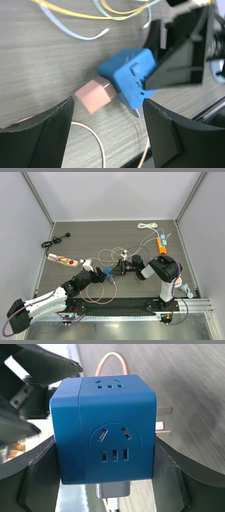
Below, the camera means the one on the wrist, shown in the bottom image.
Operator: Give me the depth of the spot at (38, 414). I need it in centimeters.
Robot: 40.9 centimeters from the camera.
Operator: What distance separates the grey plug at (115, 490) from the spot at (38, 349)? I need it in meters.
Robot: It comes to 0.163 meters.
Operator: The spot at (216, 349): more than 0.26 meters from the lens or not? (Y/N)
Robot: N.
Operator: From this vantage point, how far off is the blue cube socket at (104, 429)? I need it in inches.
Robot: It's about 4.5 inches away.
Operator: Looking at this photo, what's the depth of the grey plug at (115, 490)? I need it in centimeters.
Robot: 16.0 centimeters, roughly.
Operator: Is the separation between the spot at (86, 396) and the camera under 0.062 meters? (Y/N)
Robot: N.
